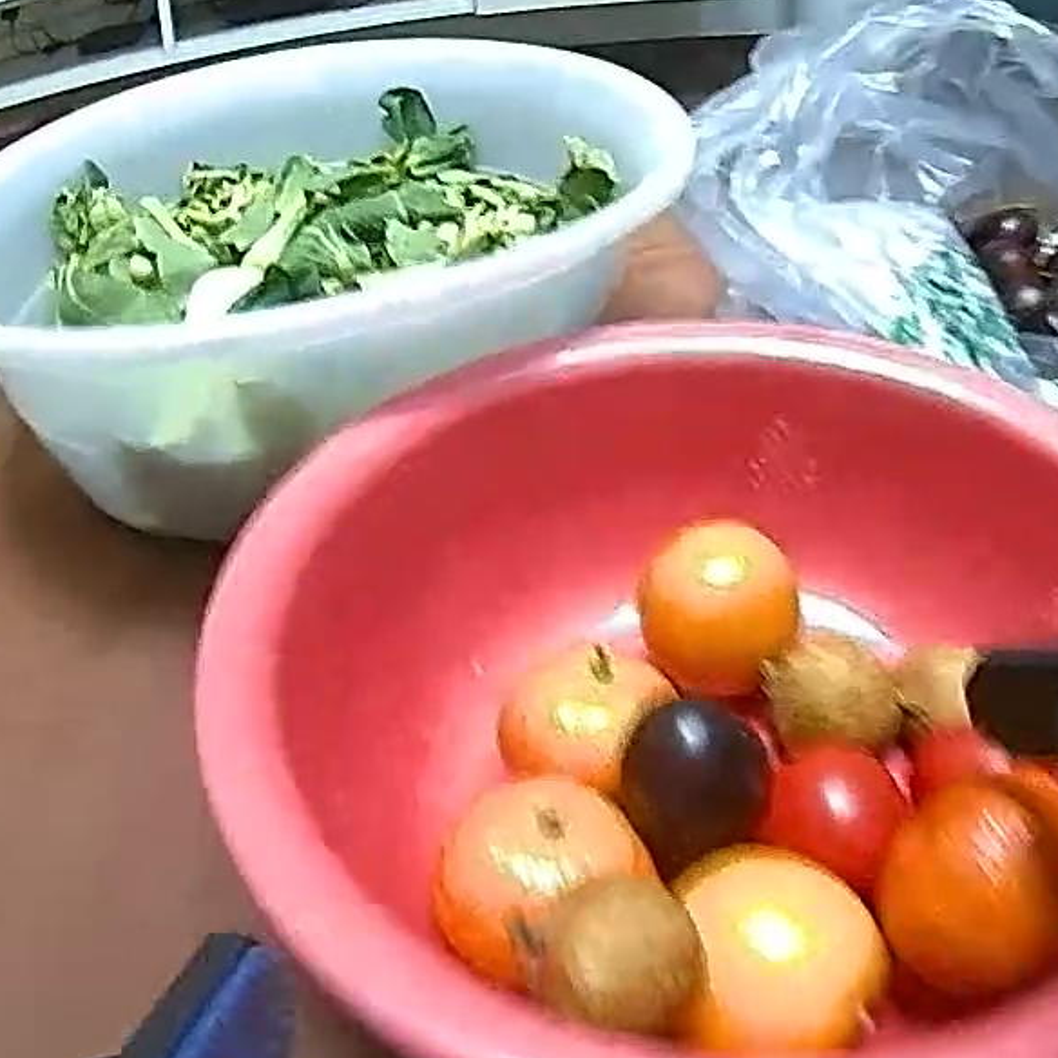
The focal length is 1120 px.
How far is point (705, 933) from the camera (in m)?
0.172
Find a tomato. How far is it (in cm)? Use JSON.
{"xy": [836, 803], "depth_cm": 19.8}
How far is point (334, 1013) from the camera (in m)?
0.193
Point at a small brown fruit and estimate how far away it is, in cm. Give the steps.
Location: (825, 689)
Opposite edges: (763, 692), (894, 689)
Size in pixels = √((894 − 763)² + (692 − 689)²) = 131 px
Physical size ≈ 2.7 cm
Distance = focal length × physical size / size in pixels = 1120 × 2.7 / 131 = 23.1 cm
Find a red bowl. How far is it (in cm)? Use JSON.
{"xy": [473, 526], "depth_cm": 24.4}
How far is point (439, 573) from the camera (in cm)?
23.9
